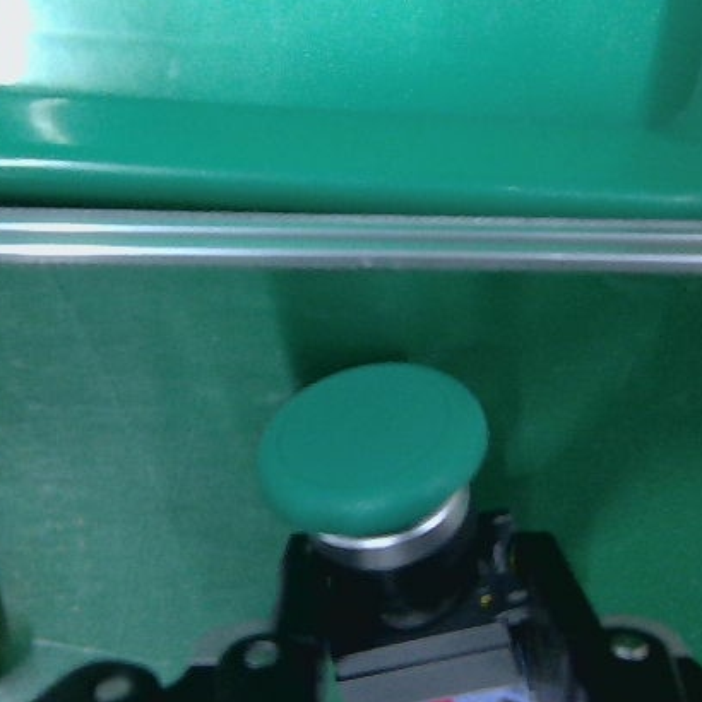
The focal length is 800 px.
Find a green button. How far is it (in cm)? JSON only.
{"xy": [363, 456], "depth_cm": 13.5}
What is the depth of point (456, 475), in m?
0.132
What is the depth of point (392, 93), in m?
0.194
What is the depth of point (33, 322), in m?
0.144
